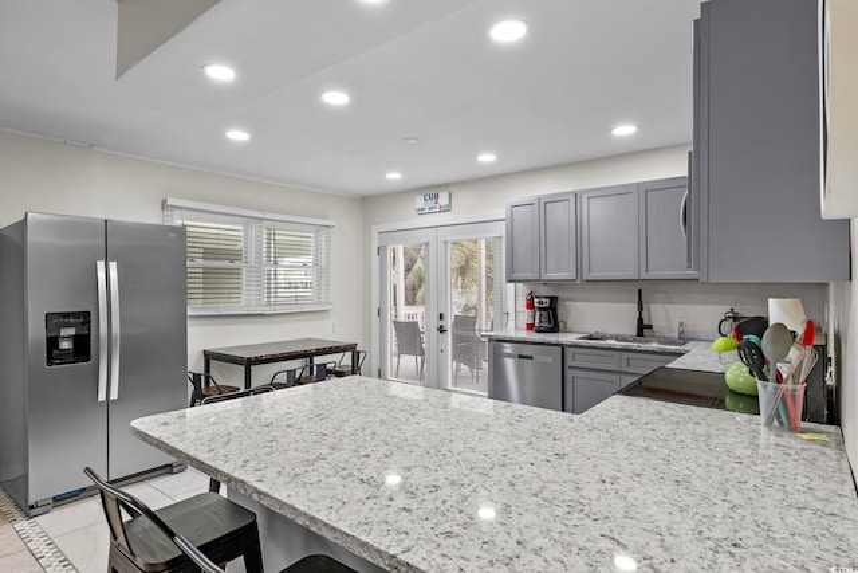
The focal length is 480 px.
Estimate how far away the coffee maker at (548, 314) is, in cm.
459.4
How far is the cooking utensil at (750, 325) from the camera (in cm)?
176.8
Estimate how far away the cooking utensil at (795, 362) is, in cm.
136.6
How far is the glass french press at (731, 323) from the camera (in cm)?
371.3
